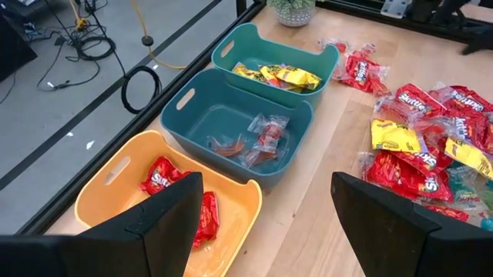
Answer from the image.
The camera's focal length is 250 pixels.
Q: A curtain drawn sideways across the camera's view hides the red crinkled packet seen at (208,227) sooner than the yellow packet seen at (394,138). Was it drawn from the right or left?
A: left
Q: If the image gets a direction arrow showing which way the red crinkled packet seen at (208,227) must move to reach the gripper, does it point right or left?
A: right
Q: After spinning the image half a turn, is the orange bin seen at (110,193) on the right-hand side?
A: yes
